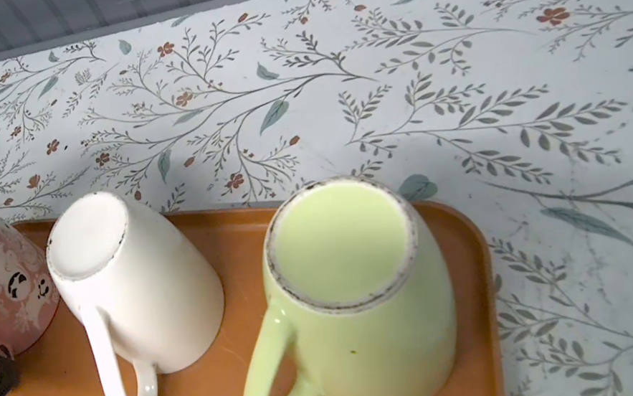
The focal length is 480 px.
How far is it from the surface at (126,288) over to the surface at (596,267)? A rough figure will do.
roughly 23 cm
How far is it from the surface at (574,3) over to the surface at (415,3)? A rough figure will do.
roughly 9 cm
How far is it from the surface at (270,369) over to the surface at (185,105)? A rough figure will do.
roughly 27 cm
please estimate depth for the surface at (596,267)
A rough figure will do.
That's 29 cm.
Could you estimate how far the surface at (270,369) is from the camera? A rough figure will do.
Maybe 21 cm.
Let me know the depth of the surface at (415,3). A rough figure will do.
I'd estimate 41 cm.
